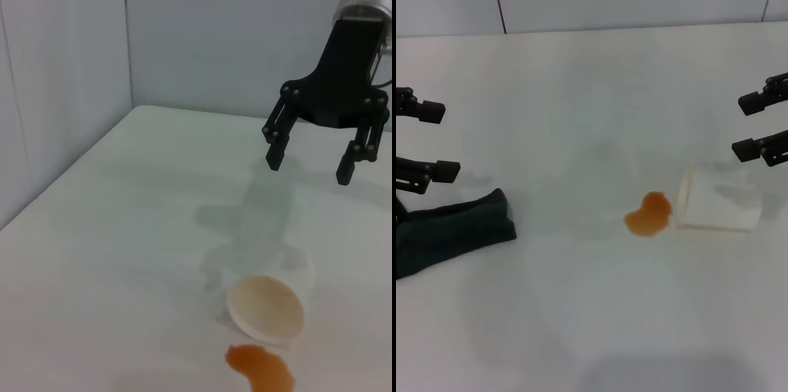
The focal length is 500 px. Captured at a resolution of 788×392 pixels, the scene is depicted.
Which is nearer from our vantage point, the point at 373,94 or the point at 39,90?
the point at 373,94

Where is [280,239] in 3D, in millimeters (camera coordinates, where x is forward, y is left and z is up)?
(612, -103, -54)

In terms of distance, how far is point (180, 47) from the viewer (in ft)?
3.003

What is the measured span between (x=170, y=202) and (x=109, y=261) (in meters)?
0.147

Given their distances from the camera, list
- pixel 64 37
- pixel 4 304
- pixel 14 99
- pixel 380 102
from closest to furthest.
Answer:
pixel 380 102
pixel 4 304
pixel 14 99
pixel 64 37

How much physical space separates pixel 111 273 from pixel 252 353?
179 millimetres

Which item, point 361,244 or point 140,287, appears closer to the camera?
point 140,287

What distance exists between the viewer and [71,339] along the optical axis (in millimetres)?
461

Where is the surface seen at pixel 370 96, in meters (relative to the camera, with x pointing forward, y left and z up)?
(0.431, -0.148, 0.084)

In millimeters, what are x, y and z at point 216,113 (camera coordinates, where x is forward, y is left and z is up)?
(964, -39, 159)

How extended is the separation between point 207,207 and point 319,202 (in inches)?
6.12

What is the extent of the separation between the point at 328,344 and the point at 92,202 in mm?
354

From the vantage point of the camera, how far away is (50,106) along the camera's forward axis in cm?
68.2

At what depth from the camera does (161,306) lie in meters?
0.504

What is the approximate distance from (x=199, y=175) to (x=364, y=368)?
1.237ft

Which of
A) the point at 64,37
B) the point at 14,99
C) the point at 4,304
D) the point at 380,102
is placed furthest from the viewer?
the point at 64,37

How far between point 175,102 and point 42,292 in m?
0.560

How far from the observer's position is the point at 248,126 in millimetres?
917

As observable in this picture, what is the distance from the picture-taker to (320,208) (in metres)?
0.678

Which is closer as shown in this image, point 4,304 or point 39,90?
point 4,304

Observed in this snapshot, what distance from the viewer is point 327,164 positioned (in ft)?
2.603

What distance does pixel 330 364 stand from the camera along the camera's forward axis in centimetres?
45.1

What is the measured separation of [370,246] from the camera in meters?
0.610
